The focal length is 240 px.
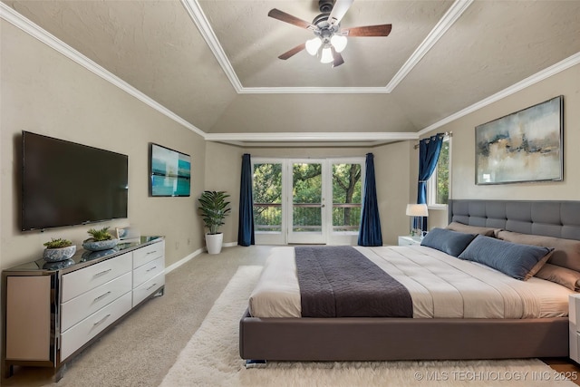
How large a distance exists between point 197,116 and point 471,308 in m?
4.48

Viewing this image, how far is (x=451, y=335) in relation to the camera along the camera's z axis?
1.70 meters

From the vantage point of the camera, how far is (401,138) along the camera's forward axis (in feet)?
15.7

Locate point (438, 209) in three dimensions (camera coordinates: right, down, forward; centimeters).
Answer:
(263, 29, 418)

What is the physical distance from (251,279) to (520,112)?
3.83m

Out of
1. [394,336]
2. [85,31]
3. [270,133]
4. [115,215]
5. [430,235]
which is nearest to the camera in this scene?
[394,336]

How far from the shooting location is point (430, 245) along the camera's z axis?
3062 millimetres

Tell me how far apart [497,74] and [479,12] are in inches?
33.9

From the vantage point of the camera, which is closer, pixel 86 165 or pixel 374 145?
pixel 86 165

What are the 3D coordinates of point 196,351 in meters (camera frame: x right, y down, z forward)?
(-0.75, 1.26, 1.88)

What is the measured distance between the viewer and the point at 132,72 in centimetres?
267

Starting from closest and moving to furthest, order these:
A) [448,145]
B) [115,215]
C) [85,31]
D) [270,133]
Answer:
[85,31], [115,215], [448,145], [270,133]

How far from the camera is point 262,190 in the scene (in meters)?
5.73

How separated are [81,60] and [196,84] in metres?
1.37

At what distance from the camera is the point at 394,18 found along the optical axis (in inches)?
93.4

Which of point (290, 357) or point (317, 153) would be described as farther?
point (317, 153)

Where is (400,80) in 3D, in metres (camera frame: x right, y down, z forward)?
(1.65, -1.70, 3.54)

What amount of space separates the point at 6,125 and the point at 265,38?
92.9 inches

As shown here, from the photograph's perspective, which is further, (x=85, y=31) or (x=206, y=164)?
(x=206, y=164)

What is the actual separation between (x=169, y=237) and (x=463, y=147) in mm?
4724

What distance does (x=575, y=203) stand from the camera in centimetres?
206

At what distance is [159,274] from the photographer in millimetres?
2793

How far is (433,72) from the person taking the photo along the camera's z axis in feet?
10.2
